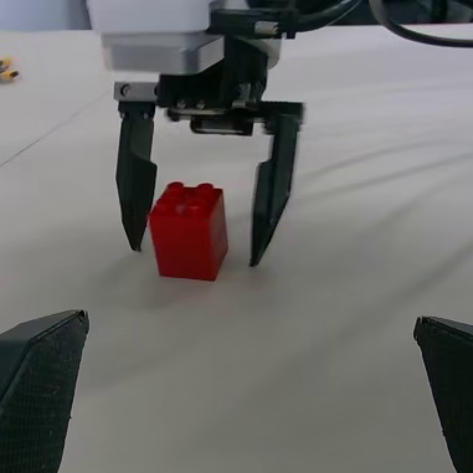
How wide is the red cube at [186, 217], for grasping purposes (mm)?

41

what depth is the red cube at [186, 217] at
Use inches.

10

